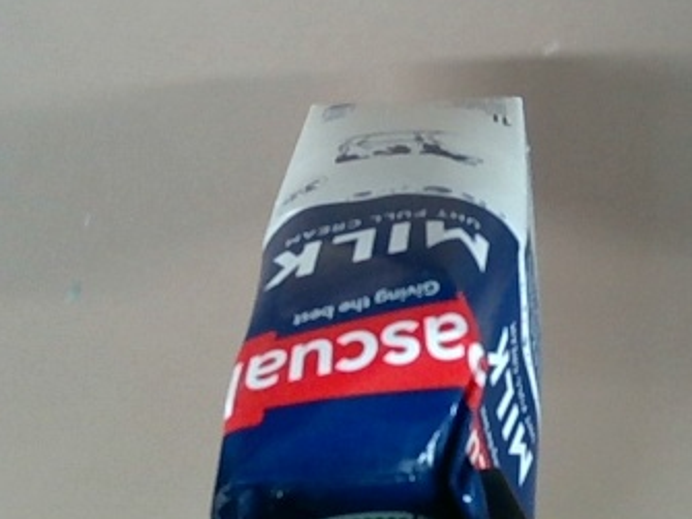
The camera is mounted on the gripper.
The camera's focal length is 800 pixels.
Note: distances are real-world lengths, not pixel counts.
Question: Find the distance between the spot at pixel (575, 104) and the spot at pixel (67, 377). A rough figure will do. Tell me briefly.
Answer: approx 35 cm

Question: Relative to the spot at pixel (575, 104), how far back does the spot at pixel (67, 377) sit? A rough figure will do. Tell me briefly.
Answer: It's 13 cm deeper.

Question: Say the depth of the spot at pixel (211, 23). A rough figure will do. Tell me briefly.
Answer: I'd say 41 cm.

